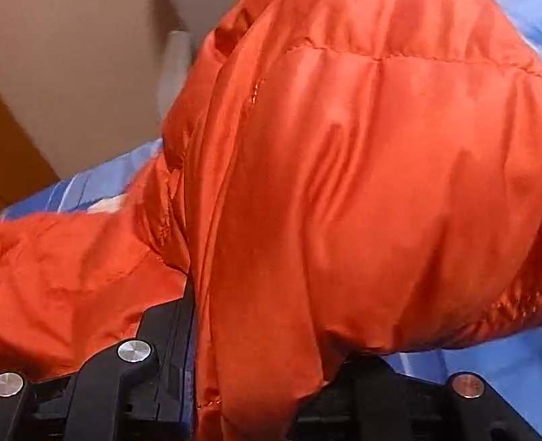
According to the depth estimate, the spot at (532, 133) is 7.7 centimeters from the camera.
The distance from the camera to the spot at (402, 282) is 7.7 centimeters.
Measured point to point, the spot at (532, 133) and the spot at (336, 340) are 6.1 centimeters apart.
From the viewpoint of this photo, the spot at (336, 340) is 7.9 centimeters away.
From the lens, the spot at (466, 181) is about 7.6 centimeters away.
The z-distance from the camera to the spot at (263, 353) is 8.1 centimeters.
